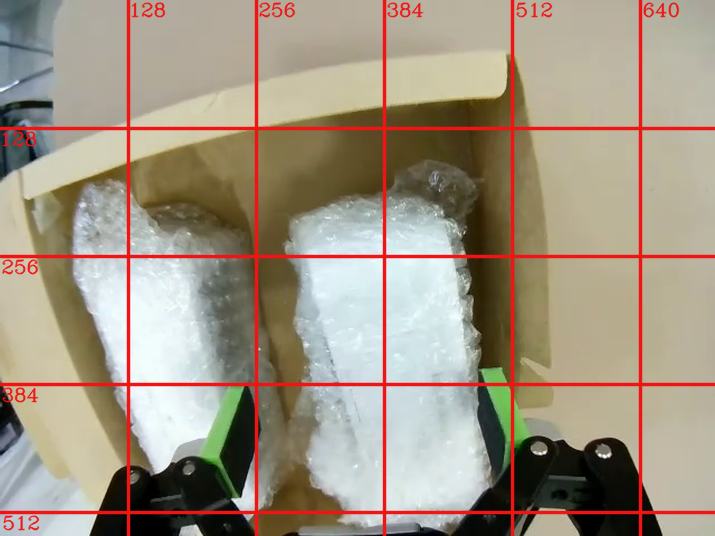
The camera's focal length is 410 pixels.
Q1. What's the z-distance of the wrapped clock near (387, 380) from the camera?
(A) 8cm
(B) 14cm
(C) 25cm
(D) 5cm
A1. B

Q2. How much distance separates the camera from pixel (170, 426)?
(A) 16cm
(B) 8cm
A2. A

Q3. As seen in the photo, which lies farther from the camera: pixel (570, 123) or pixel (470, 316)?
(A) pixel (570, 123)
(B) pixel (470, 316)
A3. A

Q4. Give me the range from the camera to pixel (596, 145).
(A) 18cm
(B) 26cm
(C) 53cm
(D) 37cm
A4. A

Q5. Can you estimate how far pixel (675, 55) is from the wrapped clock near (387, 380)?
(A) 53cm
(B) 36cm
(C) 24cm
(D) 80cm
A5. C

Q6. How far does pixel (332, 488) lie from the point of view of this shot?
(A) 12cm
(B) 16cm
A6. B

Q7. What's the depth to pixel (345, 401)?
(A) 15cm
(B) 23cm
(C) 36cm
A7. A

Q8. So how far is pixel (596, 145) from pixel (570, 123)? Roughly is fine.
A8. 2cm

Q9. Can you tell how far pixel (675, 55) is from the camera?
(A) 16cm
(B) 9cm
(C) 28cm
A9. A

